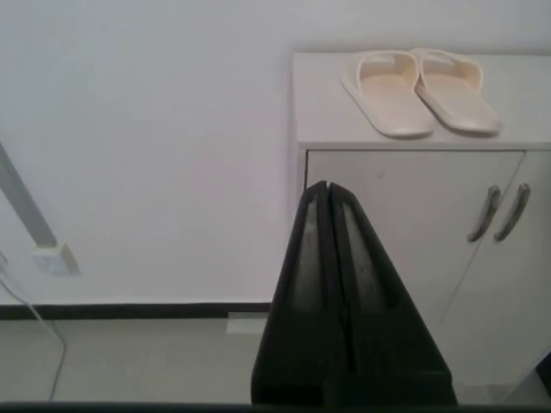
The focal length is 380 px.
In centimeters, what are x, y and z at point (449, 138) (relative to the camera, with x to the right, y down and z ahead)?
(17.3, -6.8, 36.8)

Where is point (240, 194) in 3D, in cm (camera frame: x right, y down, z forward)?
(-6.7, -2.2, 72.2)

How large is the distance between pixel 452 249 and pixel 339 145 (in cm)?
22.3

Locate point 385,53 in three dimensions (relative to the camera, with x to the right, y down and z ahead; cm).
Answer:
(12.1, -17.0, 41.4)

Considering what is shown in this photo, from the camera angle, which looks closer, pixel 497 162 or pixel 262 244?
pixel 497 162

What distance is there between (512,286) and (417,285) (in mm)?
143

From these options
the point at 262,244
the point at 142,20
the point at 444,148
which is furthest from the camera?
the point at 262,244

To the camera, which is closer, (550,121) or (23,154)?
(550,121)

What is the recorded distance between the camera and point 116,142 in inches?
25.73

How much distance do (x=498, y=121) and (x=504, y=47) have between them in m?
0.292

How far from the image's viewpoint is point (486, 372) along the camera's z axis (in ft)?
2.292

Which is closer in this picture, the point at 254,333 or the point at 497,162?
the point at 497,162

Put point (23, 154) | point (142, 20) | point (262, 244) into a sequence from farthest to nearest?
point (262, 244), point (23, 154), point (142, 20)

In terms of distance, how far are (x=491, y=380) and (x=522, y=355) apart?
0.352ft

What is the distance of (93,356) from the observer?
89.9cm

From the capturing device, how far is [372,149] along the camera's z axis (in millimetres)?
365

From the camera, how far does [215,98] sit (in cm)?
60.6

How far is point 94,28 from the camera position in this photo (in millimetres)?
544

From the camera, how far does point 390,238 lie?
445 mm

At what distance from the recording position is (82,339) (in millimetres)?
927

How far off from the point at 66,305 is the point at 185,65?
0.678 metres

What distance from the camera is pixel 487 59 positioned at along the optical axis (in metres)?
0.539

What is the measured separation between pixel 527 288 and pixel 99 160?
0.715 meters
